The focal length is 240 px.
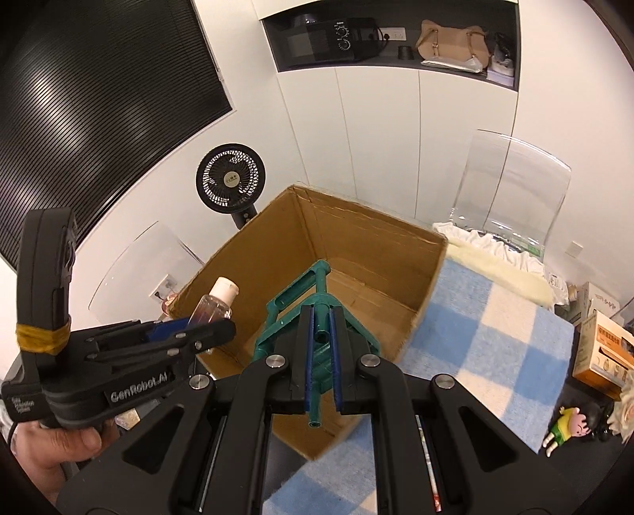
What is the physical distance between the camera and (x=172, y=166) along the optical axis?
0.997 meters

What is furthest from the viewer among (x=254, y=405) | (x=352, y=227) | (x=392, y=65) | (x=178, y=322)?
(x=392, y=65)

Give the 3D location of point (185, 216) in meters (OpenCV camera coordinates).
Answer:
(-0.716, -0.187, 1.171)

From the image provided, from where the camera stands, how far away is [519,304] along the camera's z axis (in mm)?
379

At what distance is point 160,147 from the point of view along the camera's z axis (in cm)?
90.6

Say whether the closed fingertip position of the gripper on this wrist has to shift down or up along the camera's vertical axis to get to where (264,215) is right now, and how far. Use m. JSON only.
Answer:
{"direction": "up", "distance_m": 0.094}

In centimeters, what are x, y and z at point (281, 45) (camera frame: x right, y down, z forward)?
(-20.9, -116.6, 101.2)

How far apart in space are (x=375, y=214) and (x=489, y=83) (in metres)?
0.857

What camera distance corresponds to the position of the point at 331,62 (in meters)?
0.988

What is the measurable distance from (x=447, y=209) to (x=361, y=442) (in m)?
1.236

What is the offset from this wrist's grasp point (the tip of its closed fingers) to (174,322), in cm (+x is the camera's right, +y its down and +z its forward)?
(-11.3, 2.0, 3.2)

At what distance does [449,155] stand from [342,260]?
0.874m

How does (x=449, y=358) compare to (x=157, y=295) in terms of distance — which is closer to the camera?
(x=449, y=358)

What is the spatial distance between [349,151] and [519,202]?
98.8cm

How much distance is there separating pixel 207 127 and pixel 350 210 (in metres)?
1.082

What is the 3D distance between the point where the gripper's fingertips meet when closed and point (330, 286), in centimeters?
38.1

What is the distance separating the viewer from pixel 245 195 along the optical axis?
76.4 cm

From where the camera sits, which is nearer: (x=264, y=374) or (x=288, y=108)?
(x=264, y=374)

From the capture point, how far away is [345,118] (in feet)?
3.885

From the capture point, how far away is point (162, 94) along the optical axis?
77.9cm

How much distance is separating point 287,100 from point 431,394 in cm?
159.5

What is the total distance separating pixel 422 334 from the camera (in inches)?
16.01

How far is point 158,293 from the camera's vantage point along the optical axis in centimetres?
111.4

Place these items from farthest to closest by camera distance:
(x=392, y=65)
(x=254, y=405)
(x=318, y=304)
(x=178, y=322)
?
(x=392, y=65) > (x=178, y=322) > (x=318, y=304) > (x=254, y=405)

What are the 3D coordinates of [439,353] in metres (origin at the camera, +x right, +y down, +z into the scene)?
(0.220, 0.188, 0.376)

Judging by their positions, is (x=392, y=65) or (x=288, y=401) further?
(x=392, y=65)

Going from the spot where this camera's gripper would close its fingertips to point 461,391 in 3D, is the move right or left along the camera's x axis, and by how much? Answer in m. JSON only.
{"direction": "right", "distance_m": 0.042}
